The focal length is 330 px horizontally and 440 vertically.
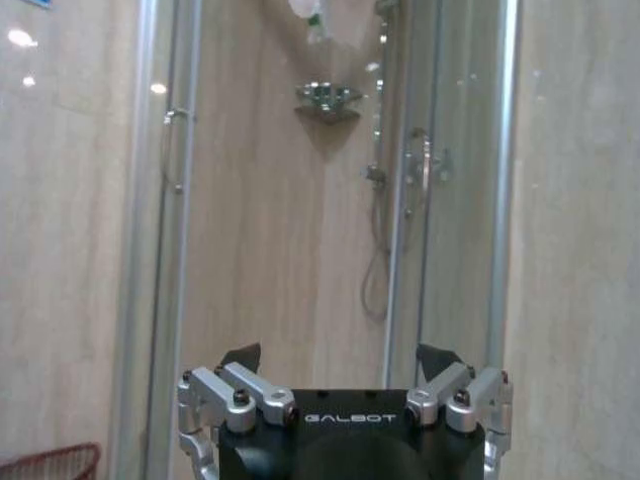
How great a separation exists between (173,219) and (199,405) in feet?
2.39

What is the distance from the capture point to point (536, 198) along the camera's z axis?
35.85 inches

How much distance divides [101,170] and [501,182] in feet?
4.08

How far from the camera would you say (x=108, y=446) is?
3.428 ft

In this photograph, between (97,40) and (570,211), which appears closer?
(570,211)

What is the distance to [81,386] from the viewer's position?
1.03 metres

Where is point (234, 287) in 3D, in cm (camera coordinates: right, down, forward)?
(-35.3, 14.5, 134.8)

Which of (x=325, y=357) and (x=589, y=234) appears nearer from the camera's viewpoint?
(x=589, y=234)

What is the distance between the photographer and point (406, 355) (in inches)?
28.77

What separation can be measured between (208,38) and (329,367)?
3.651ft

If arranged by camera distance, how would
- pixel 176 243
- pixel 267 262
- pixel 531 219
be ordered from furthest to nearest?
pixel 267 262 > pixel 531 219 > pixel 176 243

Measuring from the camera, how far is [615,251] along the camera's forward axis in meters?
0.77

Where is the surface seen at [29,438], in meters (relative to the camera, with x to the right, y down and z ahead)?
(-0.851, 0.436, 0.965)

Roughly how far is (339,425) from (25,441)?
1.27 m

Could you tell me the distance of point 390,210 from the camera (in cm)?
125.8

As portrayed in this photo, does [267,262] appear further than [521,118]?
Yes

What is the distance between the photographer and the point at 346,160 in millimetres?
1514

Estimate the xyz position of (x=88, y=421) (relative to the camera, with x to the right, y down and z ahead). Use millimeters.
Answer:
(-740, 436, 1046)

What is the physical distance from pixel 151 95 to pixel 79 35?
0.22 m

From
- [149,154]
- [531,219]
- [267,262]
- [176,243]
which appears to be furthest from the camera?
[267,262]

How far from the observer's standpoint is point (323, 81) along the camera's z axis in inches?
63.38

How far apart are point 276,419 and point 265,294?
1.34 metres

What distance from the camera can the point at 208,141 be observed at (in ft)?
4.17
